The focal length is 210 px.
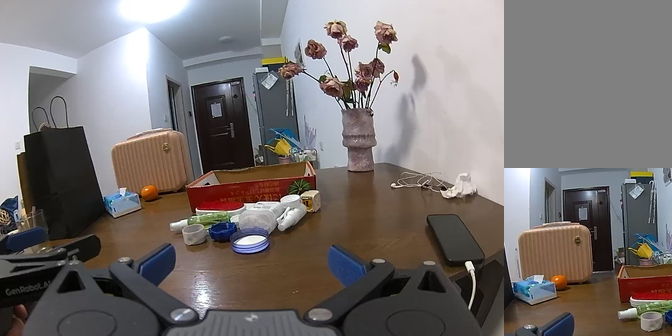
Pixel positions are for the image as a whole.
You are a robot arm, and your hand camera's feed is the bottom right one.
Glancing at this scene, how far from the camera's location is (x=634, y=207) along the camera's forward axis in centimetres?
336.1

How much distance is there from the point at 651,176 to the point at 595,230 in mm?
2194

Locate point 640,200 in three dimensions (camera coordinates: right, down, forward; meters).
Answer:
(0.851, -0.884, 3.341)

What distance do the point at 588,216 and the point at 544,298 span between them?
467.1cm

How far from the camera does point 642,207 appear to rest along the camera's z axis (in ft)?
10.985

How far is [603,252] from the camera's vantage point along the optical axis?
17.156ft

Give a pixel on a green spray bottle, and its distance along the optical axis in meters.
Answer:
(647, 309), 0.431 meters

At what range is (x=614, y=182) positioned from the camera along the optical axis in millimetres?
5073

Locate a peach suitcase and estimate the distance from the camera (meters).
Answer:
[556, 251], 0.838 meters

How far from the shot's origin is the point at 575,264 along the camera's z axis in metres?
0.838

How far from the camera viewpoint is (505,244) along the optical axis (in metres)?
3.082

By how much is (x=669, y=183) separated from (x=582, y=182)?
3.067 m

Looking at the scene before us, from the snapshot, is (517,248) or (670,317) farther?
(517,248)

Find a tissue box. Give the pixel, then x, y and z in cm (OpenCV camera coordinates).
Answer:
(534, 289), at (-17.1, 11.1, 62.5)

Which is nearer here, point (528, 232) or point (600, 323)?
point (600, 323)

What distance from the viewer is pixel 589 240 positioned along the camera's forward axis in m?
0.851

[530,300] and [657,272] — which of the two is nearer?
[530,300]

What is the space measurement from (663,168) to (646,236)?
1.059 meters

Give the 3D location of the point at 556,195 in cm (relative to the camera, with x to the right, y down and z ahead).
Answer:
(-78.0, -131.3, 478.1)

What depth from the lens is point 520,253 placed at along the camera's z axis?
2.785ft
